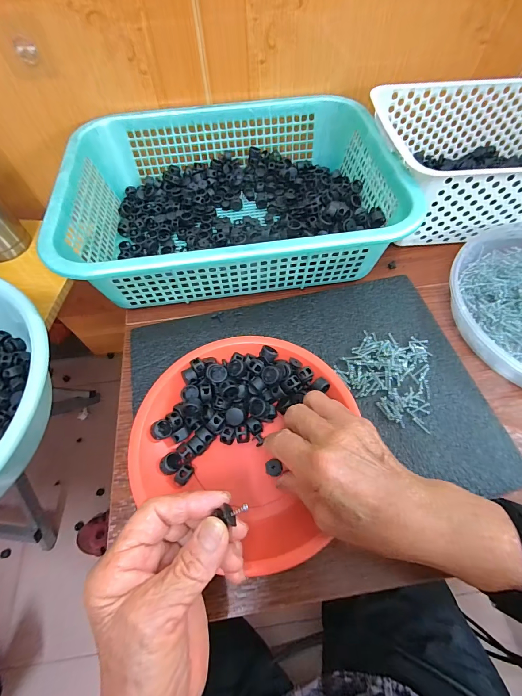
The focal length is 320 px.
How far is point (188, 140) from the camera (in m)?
0.37
